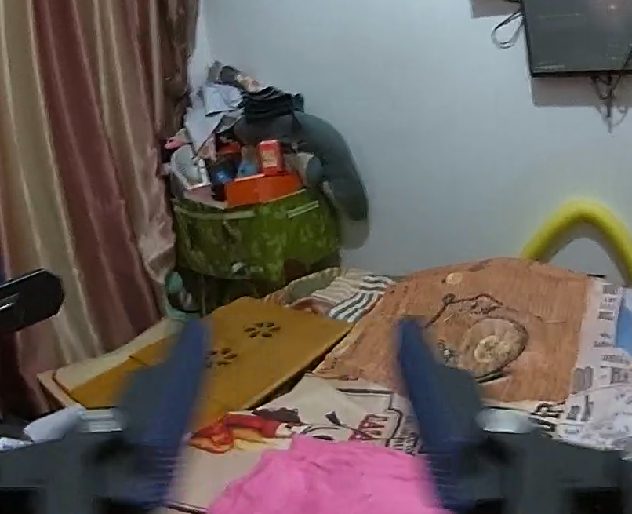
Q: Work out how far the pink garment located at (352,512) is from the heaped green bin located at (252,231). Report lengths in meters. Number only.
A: 1.40
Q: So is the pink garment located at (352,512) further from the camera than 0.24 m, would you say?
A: Yes
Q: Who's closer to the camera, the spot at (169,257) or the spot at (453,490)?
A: spot at (453,490)
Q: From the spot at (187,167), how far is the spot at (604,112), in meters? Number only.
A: 1.62
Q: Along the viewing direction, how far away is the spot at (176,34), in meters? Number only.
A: 2.00
